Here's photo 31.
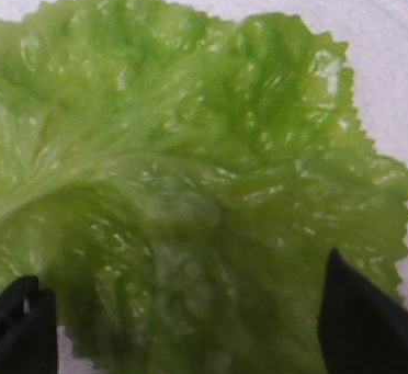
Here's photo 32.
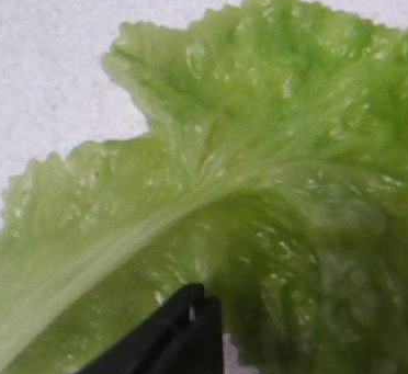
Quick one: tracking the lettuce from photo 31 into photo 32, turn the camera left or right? right
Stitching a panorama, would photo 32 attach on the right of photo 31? no
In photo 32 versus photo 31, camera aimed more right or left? left
